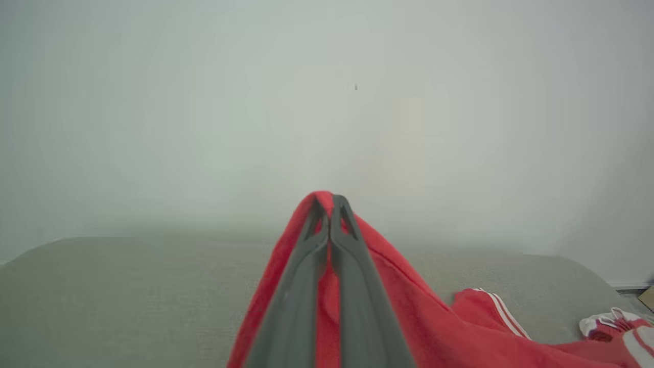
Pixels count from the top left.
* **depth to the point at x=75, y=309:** 9.9 in
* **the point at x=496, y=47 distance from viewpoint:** 15.3 in
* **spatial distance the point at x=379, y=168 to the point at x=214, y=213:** 13.8 in
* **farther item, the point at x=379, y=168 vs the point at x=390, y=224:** the point at x=390, y=224
